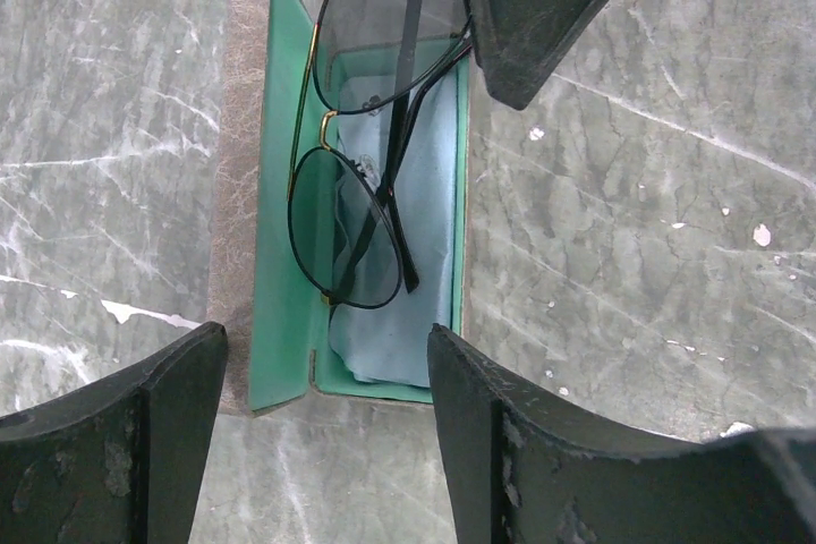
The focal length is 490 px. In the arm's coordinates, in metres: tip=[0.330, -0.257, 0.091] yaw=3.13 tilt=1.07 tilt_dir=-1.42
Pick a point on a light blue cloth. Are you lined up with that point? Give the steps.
Light blue cloth: pixel (377, 337)
Going straight down, the gripper lands at: (379, 339)
Error right in the picture ≈ -0.001 m
Error up in the picture ≈ 0.001 m
Picture right, in the arm's axes = (cos(yaw), sin(yaw)) = (cos(3.13), sin(3.13)) = (-1.000, 0.012)
Picture up, in the arm's axes = (-sin(yaw), cos(yaw)) = (-0.012, -1.000)
Move = error right × picture right + error up × picture up = -0.001 × (-1.000, 0.012) + 0.001 × (-0.012, -1.000) = (0.001, -0.001) m
Target = tip + move = (0.330, -0.257) + (0.001, -0.001) = (0.331, -0.258) m
Length of the move = √(0.001² + (-0.001)²) = 0.001 m
Lined up (within 0.02 m)? 0.001 < 0.02, so yes
